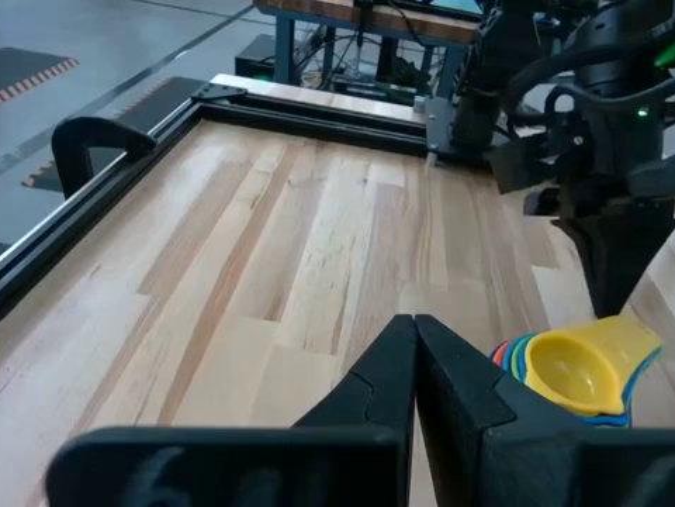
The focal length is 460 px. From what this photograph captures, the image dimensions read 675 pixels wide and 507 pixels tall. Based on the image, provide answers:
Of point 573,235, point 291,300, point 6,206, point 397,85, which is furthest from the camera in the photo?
point 397,85

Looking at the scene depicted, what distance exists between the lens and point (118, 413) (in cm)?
28.3

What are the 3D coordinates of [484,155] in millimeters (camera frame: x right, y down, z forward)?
(187, -124, 567)

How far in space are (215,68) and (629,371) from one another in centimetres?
352.1

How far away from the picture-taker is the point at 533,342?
26.0cm

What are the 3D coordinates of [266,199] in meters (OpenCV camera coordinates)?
(-0.073, -0.057, 0.488)

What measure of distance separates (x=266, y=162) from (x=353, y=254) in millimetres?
189

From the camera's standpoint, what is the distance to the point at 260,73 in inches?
79.81

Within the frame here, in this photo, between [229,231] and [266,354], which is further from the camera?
[229,231]

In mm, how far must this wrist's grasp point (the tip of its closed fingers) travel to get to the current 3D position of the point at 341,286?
285

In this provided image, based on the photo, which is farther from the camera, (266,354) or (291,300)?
(291,300)

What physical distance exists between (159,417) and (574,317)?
341 mm

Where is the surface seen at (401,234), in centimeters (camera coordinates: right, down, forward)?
(6.6, -1.9, 46.3)

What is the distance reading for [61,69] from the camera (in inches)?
116.01

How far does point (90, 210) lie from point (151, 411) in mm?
212

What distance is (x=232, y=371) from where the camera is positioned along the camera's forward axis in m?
0.315

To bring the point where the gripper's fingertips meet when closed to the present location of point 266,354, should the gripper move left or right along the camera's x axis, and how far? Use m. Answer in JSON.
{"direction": "left", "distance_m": 0.069}

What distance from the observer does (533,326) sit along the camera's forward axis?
0.379 m

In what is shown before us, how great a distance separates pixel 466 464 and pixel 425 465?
23.2 centimetres

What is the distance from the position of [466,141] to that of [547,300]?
26.7 centimetres

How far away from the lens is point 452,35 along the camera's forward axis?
141.4cm

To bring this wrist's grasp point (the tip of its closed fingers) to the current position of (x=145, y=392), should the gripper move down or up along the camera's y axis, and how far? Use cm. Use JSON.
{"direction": "down", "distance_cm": 6.8}

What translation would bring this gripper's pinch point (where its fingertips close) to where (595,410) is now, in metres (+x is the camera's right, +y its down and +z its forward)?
(0.118, 0.063, 0.121)

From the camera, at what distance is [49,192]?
6.349 feet

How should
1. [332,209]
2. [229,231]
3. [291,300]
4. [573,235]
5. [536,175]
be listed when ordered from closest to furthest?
1. [536,175]
2. [573,235]
3. [291,300]
4. [229,231]
5. [332,209]

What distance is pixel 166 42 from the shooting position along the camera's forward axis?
3632 mm
